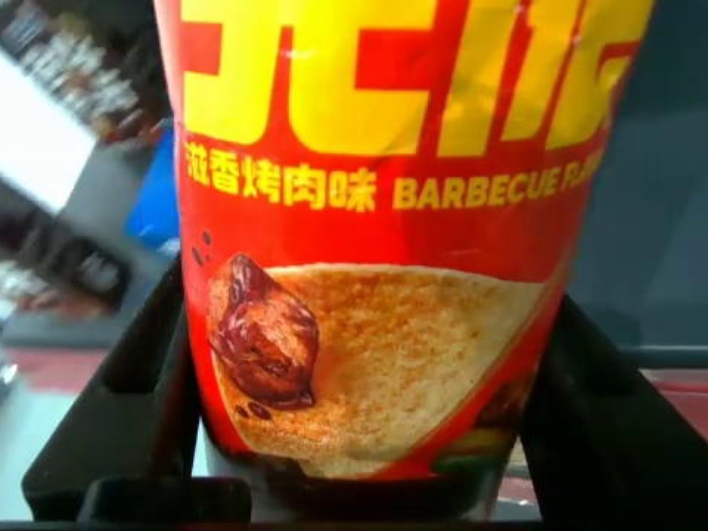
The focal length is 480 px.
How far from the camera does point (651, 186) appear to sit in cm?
23.2

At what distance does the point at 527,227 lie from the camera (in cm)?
6.7

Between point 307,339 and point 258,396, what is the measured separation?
0.014 metres

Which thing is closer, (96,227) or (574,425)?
(574,425)

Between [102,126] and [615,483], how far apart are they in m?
0.440

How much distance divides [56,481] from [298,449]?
3.6 centimetres

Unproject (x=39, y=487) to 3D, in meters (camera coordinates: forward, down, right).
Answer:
(0.065, 0.032, -0.046)

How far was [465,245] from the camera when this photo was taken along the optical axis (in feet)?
0.212

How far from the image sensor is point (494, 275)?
6.8 centimetres

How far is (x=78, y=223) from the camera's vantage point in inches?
16.12

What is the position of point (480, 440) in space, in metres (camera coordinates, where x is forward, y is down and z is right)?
(0.081, 0.029, 0.021)

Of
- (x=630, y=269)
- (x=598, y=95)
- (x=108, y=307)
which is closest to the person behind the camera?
(x=598, y=95)

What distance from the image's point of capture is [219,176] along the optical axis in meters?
0.064

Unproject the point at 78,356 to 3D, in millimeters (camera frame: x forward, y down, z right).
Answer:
(330, 65, -198)

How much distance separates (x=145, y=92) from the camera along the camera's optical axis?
1.169 ft

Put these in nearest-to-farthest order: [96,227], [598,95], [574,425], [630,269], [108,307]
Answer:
[598,95] → [574,425] → [630,269] → [108,307] → [96,227]

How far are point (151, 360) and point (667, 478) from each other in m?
0.086

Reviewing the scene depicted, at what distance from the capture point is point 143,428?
2.98 inches

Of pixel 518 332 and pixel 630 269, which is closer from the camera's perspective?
pixel 518 332

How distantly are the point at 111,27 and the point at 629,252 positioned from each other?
348 mm

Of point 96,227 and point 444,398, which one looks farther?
point 96,227

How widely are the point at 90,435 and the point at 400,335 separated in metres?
0.052

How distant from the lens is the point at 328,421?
0.074 metres
